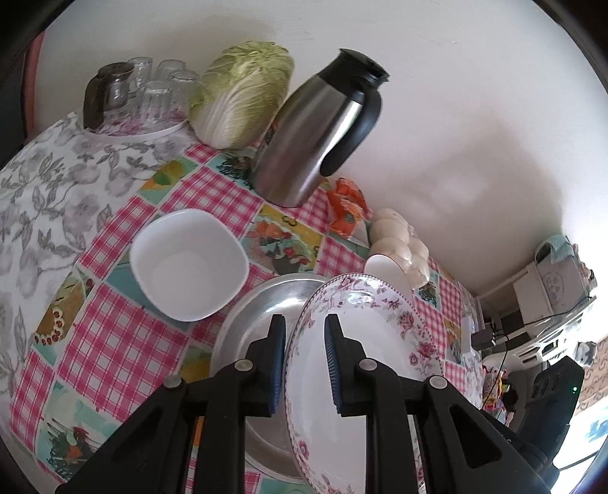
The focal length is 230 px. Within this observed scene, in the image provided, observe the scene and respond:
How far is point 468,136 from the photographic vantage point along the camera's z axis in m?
0.370

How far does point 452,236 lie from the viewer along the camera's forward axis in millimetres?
585

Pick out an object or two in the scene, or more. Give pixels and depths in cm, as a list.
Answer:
- white square bowl [190, 262]: 25.7 cm

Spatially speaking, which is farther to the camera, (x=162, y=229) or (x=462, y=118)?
(x=462, y=118)

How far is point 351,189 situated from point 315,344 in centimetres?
38.4

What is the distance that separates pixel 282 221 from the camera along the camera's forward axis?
1.229 ft

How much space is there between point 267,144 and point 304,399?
1.106 feet

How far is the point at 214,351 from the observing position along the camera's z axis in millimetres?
175

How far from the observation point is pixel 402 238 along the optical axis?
0.419 metres

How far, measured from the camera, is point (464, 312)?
0.583 meters

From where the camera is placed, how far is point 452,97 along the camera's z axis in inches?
12.61

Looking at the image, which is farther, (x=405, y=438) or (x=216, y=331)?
(x=216, y=331)

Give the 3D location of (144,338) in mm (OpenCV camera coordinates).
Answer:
(-165, 81, 193)

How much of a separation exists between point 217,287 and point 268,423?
0.155 m

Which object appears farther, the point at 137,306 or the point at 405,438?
the point at 137,306

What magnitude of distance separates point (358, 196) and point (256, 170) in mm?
216

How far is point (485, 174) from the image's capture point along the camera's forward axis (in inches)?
16.58

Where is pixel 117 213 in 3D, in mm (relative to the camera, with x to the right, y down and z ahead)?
(-244, -62, 230)
